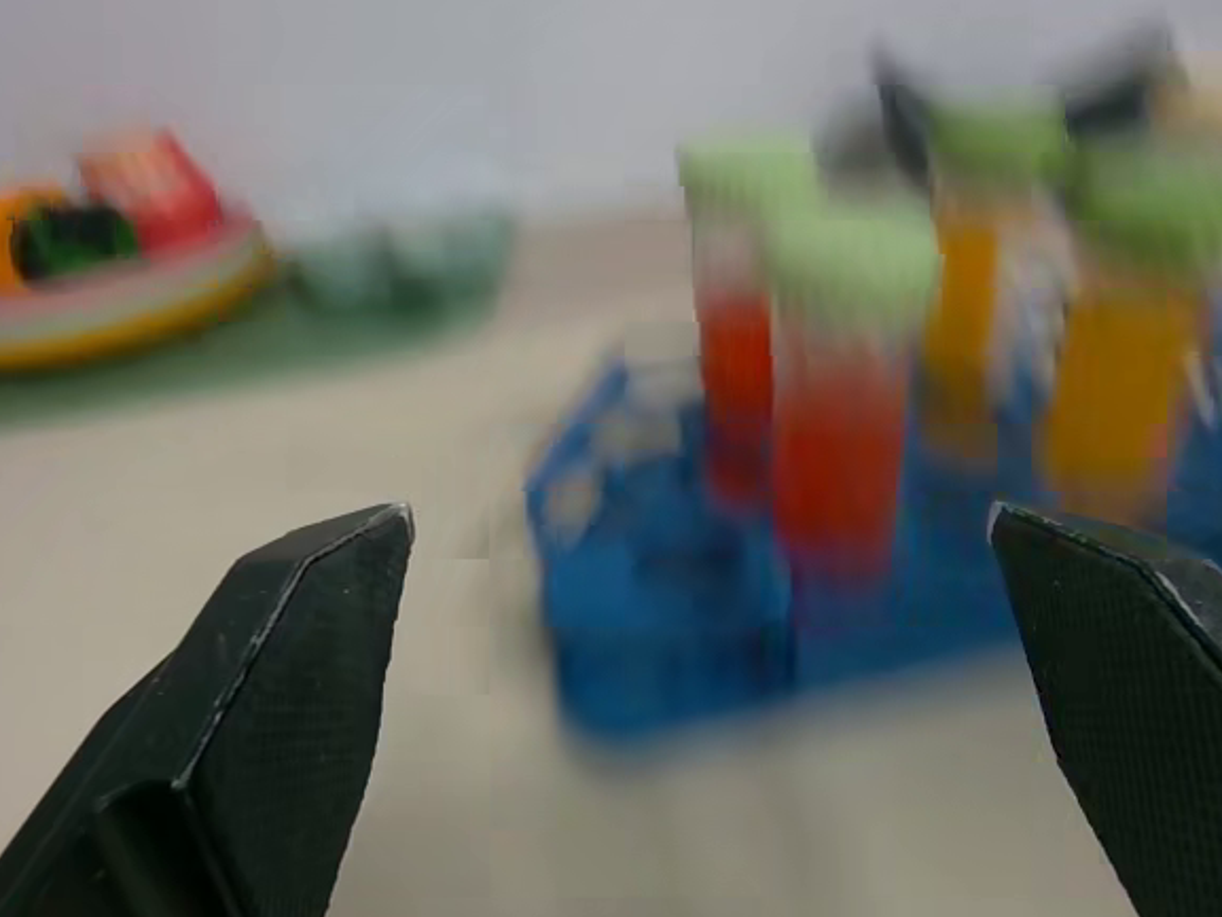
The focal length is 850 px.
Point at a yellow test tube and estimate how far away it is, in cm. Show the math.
Location: (1159, 219)
Opposite edges: (1067, 313), (1199, 351)
Size in pixels = √((1199 − 1067)² + (351 − 313)²) = 137 px
Real size ≈ 2.7 cm
Distance = focal length × real size ÷ size in pixels = 850 × 2.7 ÷ 137 = 16.8 cm
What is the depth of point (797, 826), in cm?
17.4
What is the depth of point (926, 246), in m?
0.16
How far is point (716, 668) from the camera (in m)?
0.20
